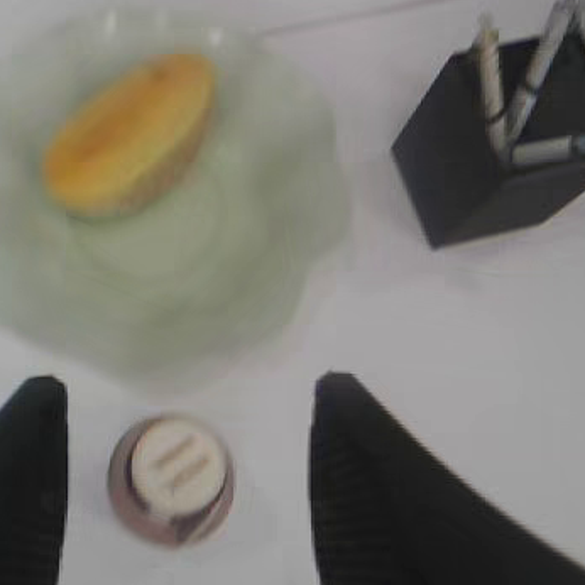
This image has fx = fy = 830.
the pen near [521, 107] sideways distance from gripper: Right by 0.162 metres.
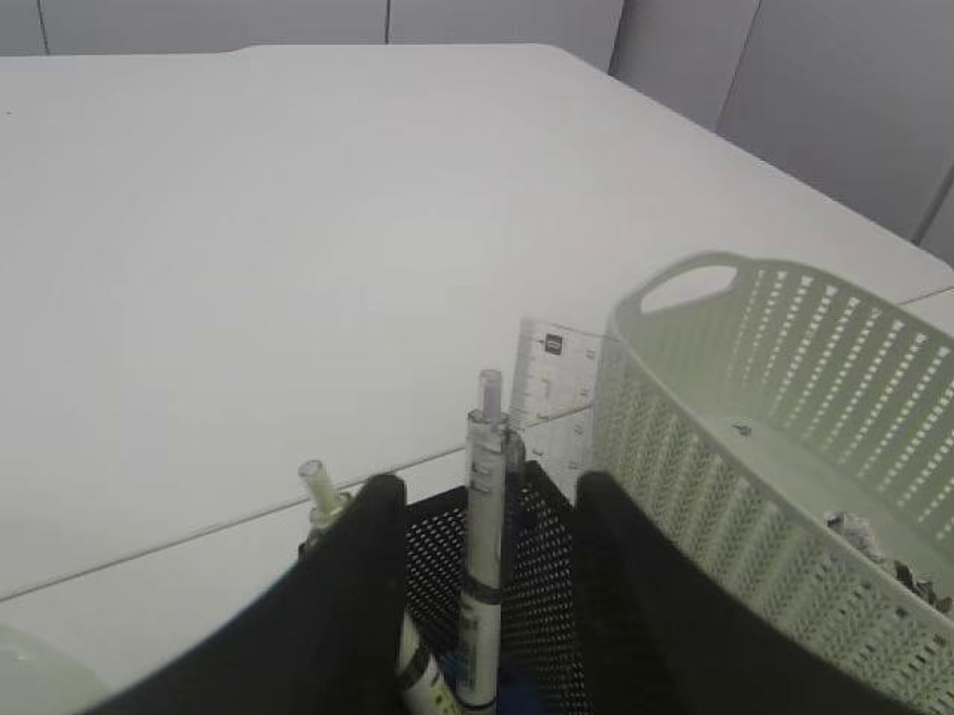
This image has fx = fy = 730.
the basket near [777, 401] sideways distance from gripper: Right by 0.157 metres.
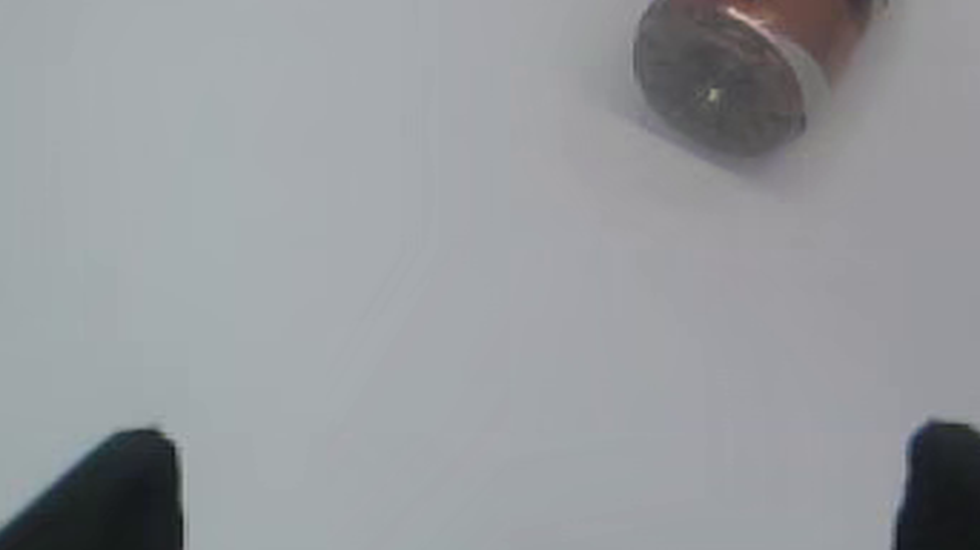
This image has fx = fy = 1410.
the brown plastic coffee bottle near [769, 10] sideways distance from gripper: Right by 0.066 metres.
